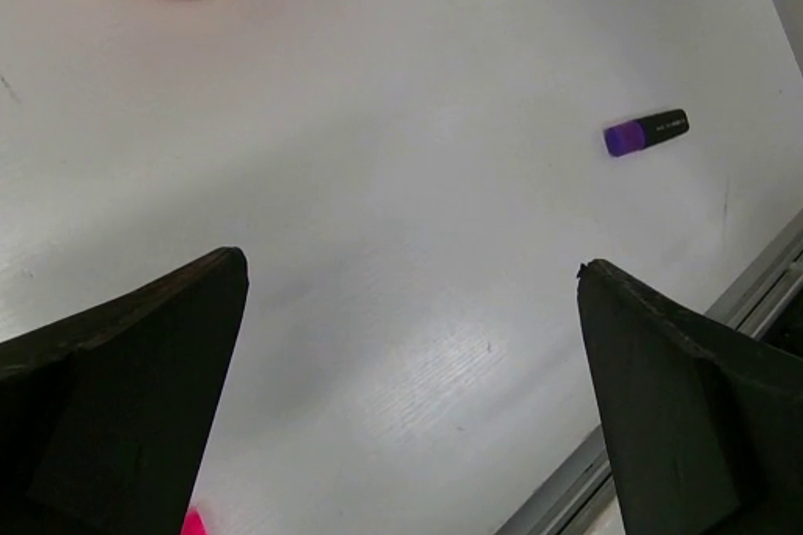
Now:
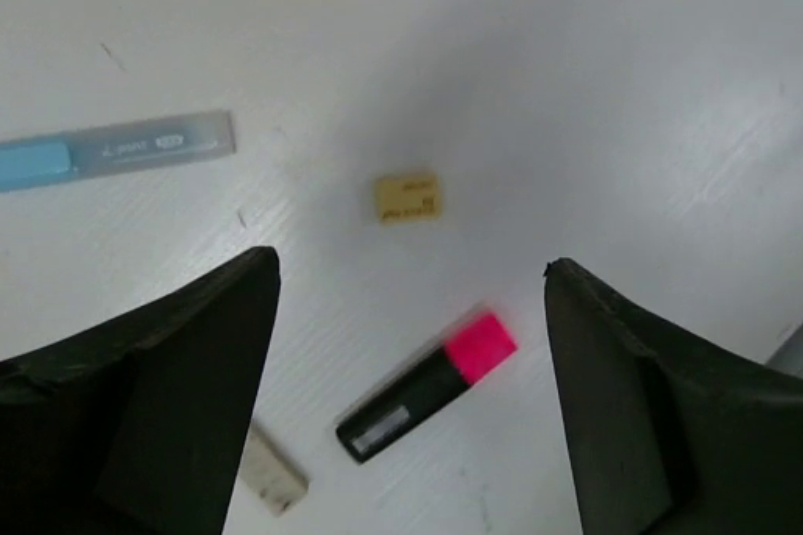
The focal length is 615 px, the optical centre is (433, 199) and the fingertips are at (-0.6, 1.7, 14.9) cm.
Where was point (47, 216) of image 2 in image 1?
out of view
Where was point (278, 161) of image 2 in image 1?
[16, 308]
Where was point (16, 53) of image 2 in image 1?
out of view
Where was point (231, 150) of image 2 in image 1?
out of view
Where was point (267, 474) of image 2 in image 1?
out of view
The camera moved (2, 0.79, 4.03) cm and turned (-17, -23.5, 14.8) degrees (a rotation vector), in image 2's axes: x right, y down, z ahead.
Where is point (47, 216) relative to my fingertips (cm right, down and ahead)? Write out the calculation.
Same point in image 1: out of view, so can't triangulate
Depth ≈ 30.3 cm
Right of the camera ≈ -19.3 cm
Down from the camera ≈ 0.8 cm
Offset = (right, down, depth) - fingertips = (-19.3, 0.8, 30.3) - (-0.6, 1.7, 14.9) = (-18.7, -0.9, 15.4) cm
Is that point where the fingertips would close? no
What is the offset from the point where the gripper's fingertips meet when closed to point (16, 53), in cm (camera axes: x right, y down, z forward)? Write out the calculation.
Same point in image 1: out of view, so can't triangulate
Depth ≈ 29.7 cm
Right of the camera ≈ -20.5 cm
Down from the camera ≈ -7.1 cm
Offset = (right, down, depth) - fingertips = (-20.5, -7.1, 29.7) - (-0.6, 1.7, 14.9) = (-19.9, -8.8, 14.8) cm
Is that point where the fingertips would close? no
